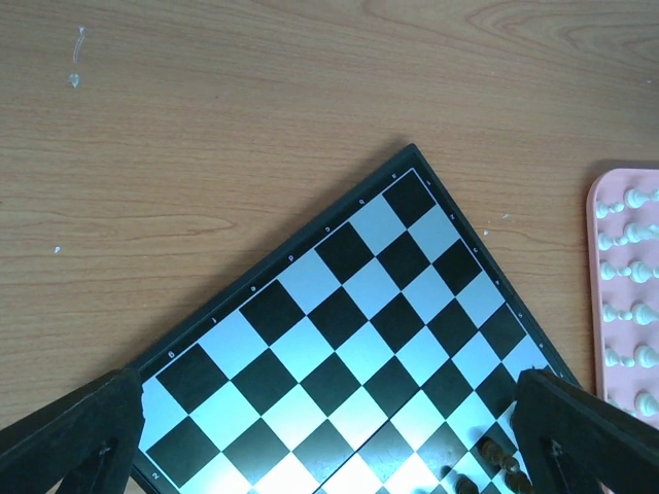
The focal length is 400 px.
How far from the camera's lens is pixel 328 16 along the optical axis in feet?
0.975

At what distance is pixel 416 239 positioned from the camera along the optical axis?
29.2 cm

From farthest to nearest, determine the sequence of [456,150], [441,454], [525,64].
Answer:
1. [525,64]
2. [456,150]
3. [441,454]

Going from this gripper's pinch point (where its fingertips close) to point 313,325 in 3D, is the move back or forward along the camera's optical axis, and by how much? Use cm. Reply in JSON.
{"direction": "forward", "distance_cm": 17.3}

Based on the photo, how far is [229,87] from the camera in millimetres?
276

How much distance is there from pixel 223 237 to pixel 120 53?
5.36 inches

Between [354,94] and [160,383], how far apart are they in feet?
0.785

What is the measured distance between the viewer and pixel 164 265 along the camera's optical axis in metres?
0.262

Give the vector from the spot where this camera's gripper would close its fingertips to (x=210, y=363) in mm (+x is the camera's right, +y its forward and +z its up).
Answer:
(-72, 155, -37)

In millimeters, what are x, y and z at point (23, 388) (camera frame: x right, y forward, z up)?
(-180, 237, -83)

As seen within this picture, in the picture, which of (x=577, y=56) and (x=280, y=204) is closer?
(x=280, y=204)

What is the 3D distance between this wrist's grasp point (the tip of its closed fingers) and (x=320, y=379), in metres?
0.181

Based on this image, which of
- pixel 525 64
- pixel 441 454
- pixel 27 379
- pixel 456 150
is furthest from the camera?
pixel 525 64

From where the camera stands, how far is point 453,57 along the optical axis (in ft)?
1.066

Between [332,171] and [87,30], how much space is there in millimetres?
182

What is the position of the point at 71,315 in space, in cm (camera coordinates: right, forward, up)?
(-15.7, 24.6, -4.1)

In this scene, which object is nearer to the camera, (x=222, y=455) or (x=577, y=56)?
(x=222, y=455)

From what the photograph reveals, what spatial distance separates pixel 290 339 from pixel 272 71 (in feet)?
0.613

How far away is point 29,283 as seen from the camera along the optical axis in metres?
0.241

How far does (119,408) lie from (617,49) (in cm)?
48.0

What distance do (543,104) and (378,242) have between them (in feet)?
0.672

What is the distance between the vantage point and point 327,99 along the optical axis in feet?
0.968

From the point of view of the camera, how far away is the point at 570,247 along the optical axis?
35.0cm

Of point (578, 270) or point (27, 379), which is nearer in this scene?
point (27, 379)

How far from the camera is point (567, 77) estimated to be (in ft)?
1.166

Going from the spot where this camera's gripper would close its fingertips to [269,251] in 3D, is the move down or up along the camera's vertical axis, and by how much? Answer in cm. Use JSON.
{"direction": "up", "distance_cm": 3.3}

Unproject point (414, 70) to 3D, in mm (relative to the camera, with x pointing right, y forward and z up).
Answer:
(70, 315, 140)
